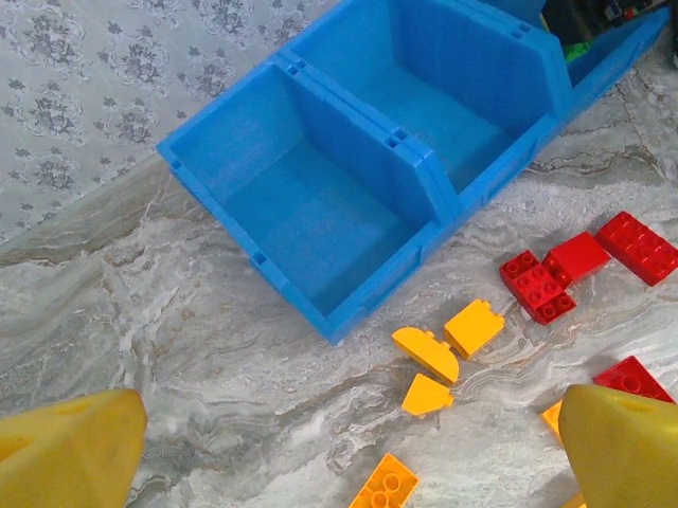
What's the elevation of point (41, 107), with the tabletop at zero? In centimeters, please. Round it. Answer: 11
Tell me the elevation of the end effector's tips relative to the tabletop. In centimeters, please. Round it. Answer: 29
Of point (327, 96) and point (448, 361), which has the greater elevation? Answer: point (327, 96)
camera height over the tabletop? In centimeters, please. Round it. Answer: 39
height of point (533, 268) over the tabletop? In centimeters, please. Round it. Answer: 2
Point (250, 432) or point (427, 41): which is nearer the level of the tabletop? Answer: point (250, 432)
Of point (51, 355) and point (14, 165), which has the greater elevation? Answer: point (14, 165)
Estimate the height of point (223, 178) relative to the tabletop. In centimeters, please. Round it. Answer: 4
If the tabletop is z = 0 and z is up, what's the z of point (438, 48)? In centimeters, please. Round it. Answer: 6
